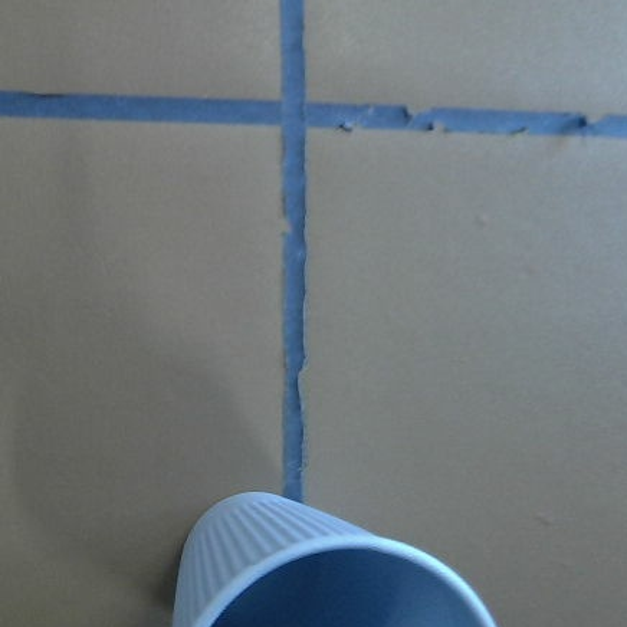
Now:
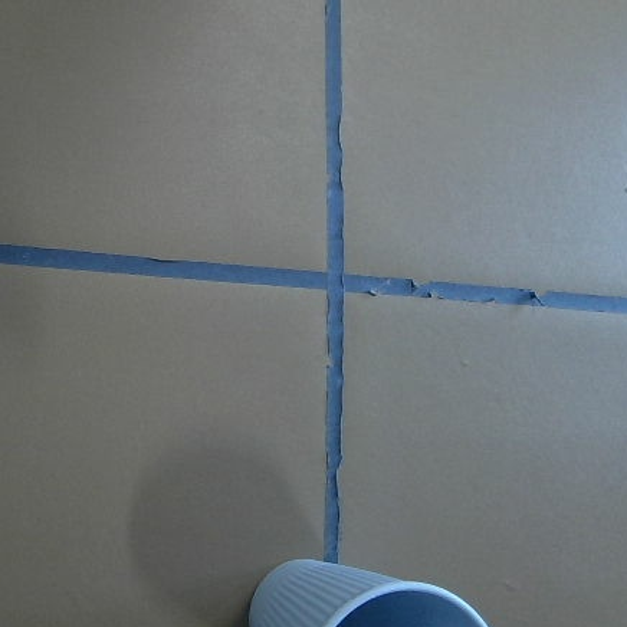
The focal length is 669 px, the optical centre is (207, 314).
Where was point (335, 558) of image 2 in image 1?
[298, 490]
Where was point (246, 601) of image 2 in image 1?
[177, 549]
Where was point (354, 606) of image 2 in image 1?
[259, 578]
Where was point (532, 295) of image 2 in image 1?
[582, 121]
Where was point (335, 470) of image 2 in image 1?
[297, 375]
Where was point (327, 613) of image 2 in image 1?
[224, 586]
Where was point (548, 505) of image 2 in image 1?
[601, 411]
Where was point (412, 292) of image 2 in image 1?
[404, 124]
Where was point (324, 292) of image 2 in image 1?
[277, 129]
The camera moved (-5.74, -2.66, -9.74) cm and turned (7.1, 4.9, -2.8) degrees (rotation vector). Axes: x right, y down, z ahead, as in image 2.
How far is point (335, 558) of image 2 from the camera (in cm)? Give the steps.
Match in image 1: (298, 490)
Lens distortion: small
With the camera's turn undone = (298, 490) rotated by (-7.1, -4.9, 2.8) degrees = (232, 583)
Shift in x = 232 - 335 = -103 px
Pixels from centre = 232 - 207 = 25 px
Depth = (focal length * move right - pixels from centre * move ahead) / shift = (669 * (-5.74) - 25 * (-9.74)) / (-103) = (-3840.06 - (-243.5)) / (-103) = -3596.56 / (-103) = 34.9 cm
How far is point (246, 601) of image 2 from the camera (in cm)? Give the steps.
Match in image 1: (177, 549)
Lens distortion: small
With the camera's turn undone = (177, 549) rotated by (-7.1, -4.9, 2.8) degrees = (102, 646)
Shift in x = 102 - 246 = -144 px
Pixels from centre = 102 - 207 = -105 px
Depth = (focal length * move right - pixels from centre * move ahead) / shift = (669 * (-5.74) - (-105) * (-9.74)) / (-144) = (-3840.06 - 1022.7) / (-144) = -4862.76 / (-144) = 33.8 cm
